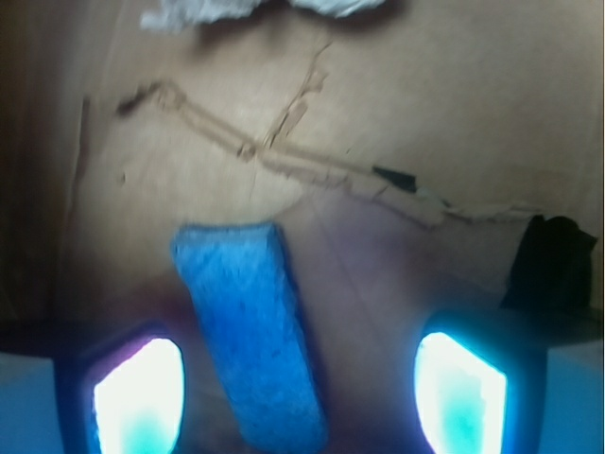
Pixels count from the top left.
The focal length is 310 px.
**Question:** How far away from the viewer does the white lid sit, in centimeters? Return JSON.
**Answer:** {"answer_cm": null}

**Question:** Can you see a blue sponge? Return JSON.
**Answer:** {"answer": true}

